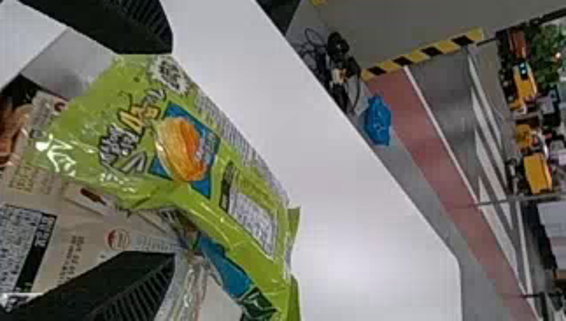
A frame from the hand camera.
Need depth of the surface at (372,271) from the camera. 2.3 feet from the camera.
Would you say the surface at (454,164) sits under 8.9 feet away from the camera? Nope
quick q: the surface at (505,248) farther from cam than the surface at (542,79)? Nope
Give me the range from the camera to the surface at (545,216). Looks like 26.8 feet.
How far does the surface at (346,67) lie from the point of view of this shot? 7.6 feet or so.
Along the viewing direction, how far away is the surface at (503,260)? 18.2 feet.
